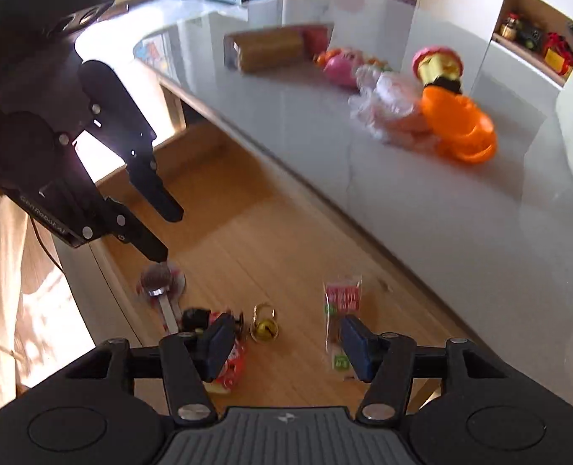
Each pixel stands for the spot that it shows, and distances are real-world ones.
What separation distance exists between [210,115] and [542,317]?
11.95 inches

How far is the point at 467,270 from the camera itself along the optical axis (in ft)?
0.563

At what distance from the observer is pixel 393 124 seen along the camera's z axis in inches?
8.29

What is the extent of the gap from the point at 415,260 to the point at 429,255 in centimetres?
1.1

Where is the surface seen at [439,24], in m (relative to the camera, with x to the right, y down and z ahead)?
(0.306, -0.423, 0.469)

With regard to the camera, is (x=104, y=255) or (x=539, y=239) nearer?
(x=539, y=239)

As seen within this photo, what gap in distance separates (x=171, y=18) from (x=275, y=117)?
2274 millimetres

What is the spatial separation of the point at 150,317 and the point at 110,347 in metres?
0.259

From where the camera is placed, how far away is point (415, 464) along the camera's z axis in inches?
1.52

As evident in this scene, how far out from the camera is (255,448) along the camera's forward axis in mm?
45

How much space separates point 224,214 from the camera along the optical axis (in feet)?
1.322

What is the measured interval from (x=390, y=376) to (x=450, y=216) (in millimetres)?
162

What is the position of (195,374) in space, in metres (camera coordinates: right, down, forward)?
(-0.022, 0.035, 0.069)

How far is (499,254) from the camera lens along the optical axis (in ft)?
0.586

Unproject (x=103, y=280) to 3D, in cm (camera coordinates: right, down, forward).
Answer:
(-18.7, 4.8, 27.7)

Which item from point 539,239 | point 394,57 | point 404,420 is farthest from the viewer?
point 394,57

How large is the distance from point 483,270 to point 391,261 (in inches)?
2.59

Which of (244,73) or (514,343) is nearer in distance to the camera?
(514,343)

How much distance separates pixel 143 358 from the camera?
0.079m

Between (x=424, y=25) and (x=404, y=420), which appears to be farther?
(x=424, y=25)

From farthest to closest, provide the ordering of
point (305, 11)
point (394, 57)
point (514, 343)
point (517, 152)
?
point (305, 11), point (394, 57), point (517, 152), point (514, 343)

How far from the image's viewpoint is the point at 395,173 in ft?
0.699

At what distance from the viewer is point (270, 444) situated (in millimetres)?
46
